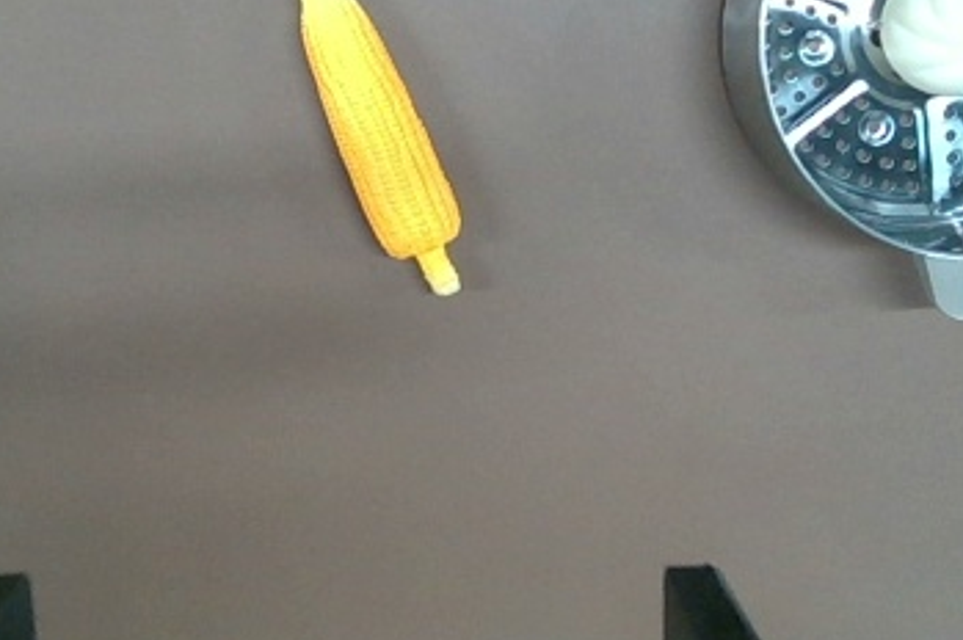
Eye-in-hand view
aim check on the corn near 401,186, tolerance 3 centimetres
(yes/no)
Yes
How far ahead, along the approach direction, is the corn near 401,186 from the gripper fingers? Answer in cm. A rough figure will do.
That'd be 44 centimetres.
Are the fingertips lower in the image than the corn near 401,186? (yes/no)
Yes.
